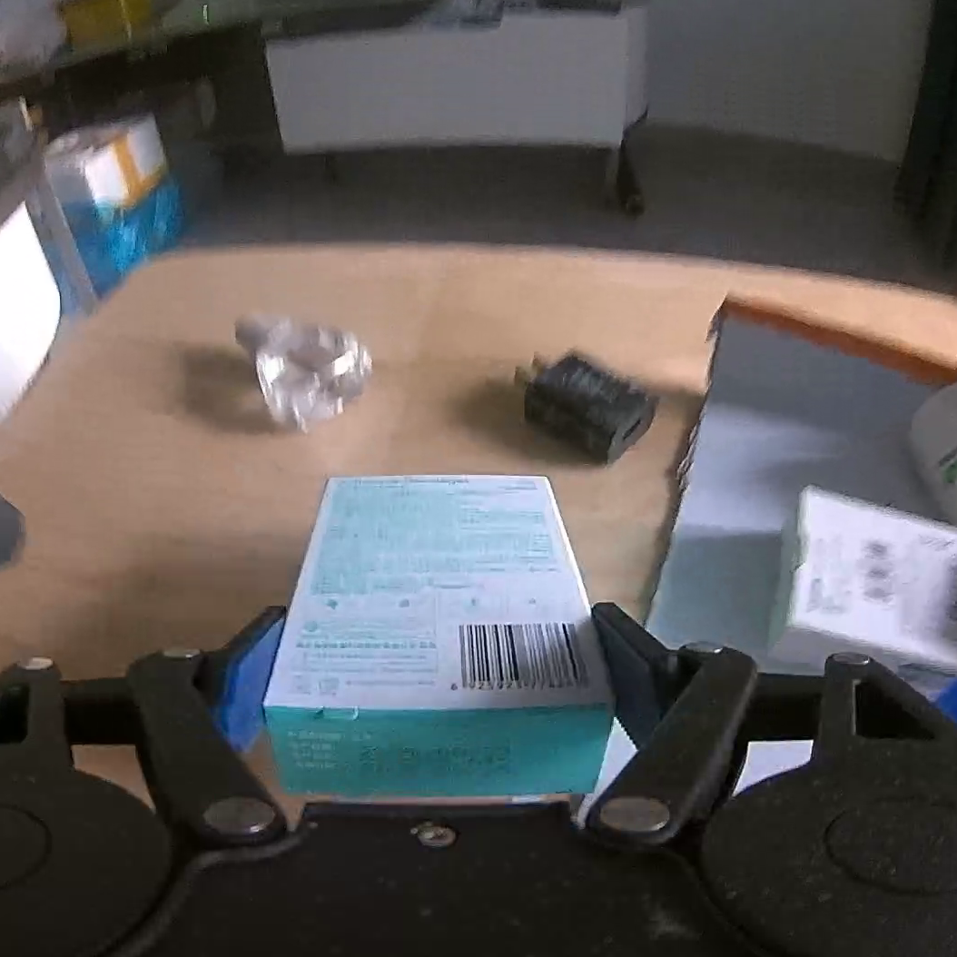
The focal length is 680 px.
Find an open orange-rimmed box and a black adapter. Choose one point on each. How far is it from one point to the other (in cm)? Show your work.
Open orange-rimmed box: at (843, 337), depth ≈ 23.5 cm
Black adapter: at (588, 404), depth ≈ 25.5 cm
Difference across the image ≈ 10.8 cm
Depth difference = 25.5 - 23.5 = 2.0 cm
Distance = sqrt(difference across the image^2 + depth difference^2) = sqrt(10.8^2 + 2.0^2) = 11.0 cm
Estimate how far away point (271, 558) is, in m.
0.242
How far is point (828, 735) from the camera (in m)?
0.065
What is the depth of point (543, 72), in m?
0.904
